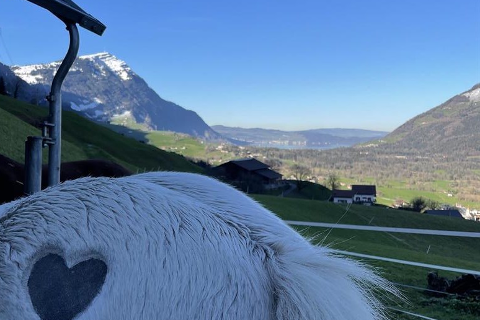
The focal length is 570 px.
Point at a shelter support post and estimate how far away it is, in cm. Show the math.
Pixel: (49, 126)
Edges: (33, 192), (75, 24)
Span in the image = sqrt((75 - 33)**2 + (192 - 24)**2) = 173 px
Physical span ~ 100.0 cm
Depth = focal length * physical span / span in the image = 570 * 100.0 / 173 = 329.5 cm
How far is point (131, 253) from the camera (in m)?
1.983
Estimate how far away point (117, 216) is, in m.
2.046
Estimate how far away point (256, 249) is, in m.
2.037
